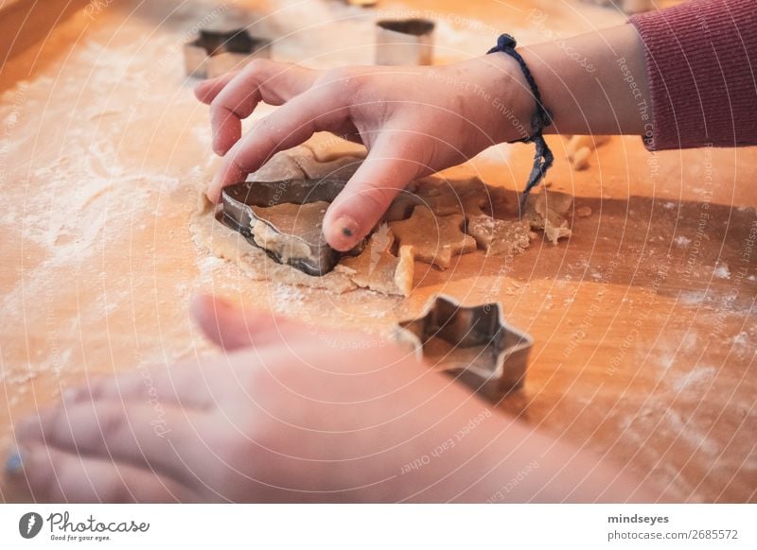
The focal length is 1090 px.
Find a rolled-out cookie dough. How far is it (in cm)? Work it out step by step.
Position in the image: (397, 241)
Endpoints: (190, 227), (565, 221)
Size in pixels = √((565 − 190)² + (227 − 221)²) = 375 px
Physical size ≈ 17.9 cm
Depth = focal length × physical size ÷ size in pixels = 1090 × 17.9 ÷ 375 = 52.0 cm
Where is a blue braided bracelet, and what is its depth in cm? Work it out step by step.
Position in the image: (536, 119)
Endpoints: (511, 36), (539, 181)
Size in pixels = √((539 − 511)² + (181 − 36)²) = 148 px
Physical size ≈ 7.5 cm
Depth = focal length × physical size ÷ size in pixels = 1090 × 7.5 ÷ 148 = 55.2 cm
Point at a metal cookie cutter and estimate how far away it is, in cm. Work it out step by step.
Position in the image: (288, 244)
Endpoints: (223, 189), (356, 253)
Size in pixels = √((356 − 223)² + (253 − 189)²) = 148 px
Physical size ≈ 7.0 cm
Depth = focal length × physical size ÷ size in pixels = 1090 × 7.0 ÷ 148 = 51.6 cm
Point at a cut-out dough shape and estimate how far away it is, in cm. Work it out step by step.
Position in the image: (433, 236)
Endpoints: (389, 224), (475, 249)
Size in pixels = √((475 − 389)² + (249 − 224)²) = 90 px
Physical size ≈ 4.2 cm
Depth = focal length × physical size ÷ size in pixels = 1090 × 4.2 ÷ 90 = 50.9 cm
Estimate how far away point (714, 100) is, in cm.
52.3
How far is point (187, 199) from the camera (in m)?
0.54
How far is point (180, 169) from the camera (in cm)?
56.3
